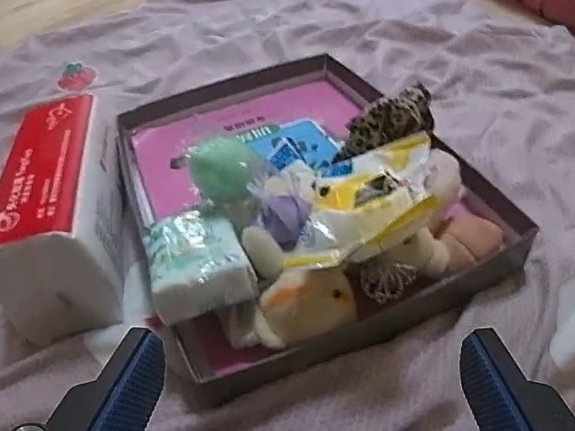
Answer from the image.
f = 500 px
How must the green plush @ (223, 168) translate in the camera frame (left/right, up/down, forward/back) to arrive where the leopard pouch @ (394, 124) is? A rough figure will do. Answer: right by 11 centimeters, then up by 3 centimeters, then forward by 3 centimeters
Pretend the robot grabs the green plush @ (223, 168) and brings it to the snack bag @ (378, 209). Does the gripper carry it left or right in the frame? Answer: right
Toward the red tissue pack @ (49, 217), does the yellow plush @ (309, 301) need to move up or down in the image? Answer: up
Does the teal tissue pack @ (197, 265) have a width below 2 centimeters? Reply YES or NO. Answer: NO
